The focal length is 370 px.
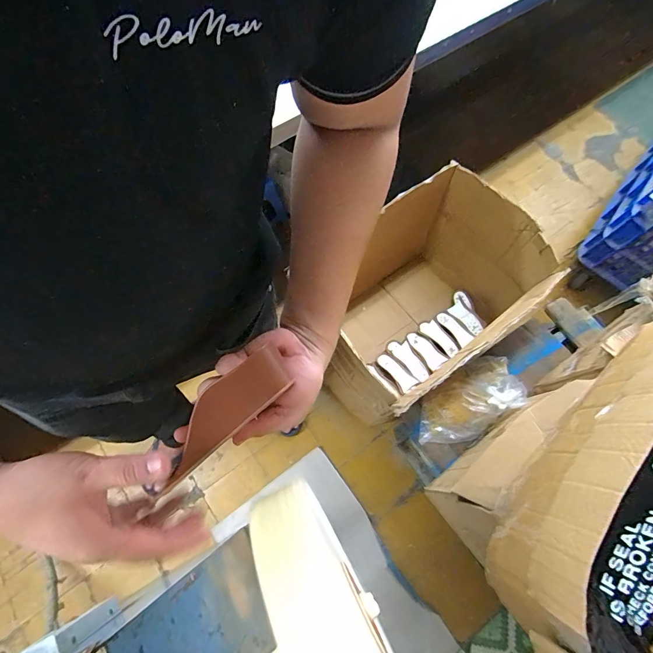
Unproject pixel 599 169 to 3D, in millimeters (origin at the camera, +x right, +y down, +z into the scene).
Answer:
(1192, -684, 1627)

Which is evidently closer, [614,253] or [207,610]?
[207,610]

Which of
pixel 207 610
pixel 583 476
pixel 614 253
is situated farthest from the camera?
pixel 614 253

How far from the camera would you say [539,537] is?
1.389ft

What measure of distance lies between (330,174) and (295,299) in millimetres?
138

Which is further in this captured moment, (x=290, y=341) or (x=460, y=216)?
(x=460, y=216)

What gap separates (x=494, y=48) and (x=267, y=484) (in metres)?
1.700

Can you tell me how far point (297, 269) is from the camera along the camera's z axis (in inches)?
16.46

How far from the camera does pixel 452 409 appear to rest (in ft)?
3.213

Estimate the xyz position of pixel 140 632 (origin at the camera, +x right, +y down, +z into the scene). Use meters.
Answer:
(-0.241, 0.396, 0.481)

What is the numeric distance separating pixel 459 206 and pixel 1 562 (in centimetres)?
183.1

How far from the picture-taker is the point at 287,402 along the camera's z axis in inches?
15.17

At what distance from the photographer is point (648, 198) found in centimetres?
106.1

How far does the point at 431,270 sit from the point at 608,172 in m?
0.944

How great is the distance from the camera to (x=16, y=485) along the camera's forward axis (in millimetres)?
282

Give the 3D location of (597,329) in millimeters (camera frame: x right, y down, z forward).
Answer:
(791, 9, 1087)

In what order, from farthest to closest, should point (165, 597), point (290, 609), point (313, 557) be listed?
point (165, 597) > point (313, 557) > point (290, 609)

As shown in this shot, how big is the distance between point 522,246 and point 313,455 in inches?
36.53

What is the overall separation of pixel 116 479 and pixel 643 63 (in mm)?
2431

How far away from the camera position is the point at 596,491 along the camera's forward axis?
37.8cm

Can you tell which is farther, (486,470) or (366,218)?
(486,470)

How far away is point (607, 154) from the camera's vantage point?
170.6 centimetres

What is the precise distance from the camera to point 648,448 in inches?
14.25
